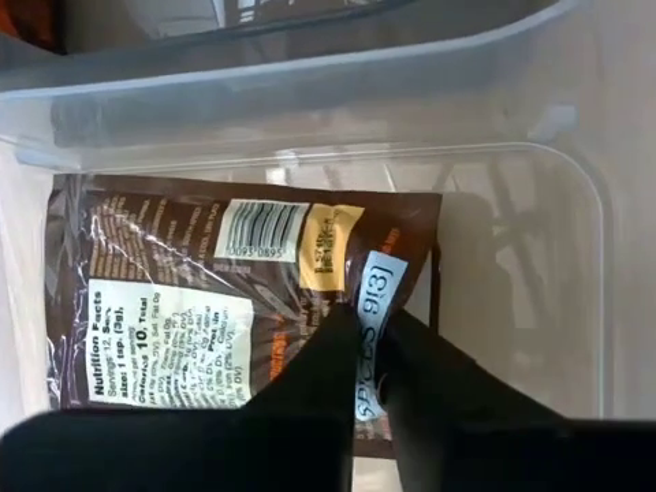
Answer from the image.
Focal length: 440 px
**The point at [11, 217] and the point at [647, 384]: which of them is farther from the lens?**
The point at [11, 217]

**How much is the distance from the point at [390, 383] to the flat brown sachet near [168, 308]?**
6.8 cm

**Roughly how far is the point at [137, 70] from the point at [647, 384] in the actual scene?**
16.6 cm

**What distance separates the flat brown sachet near [168, 308] from the camera?**
12.3 cm

**Identify whichever of the point at [390, 383] and the point at [137, 70] lies farther from the camera.**
The point at [137, 70]

**Could you estimate how far the point at [407, 70] is from the camera?**
11.9 cm

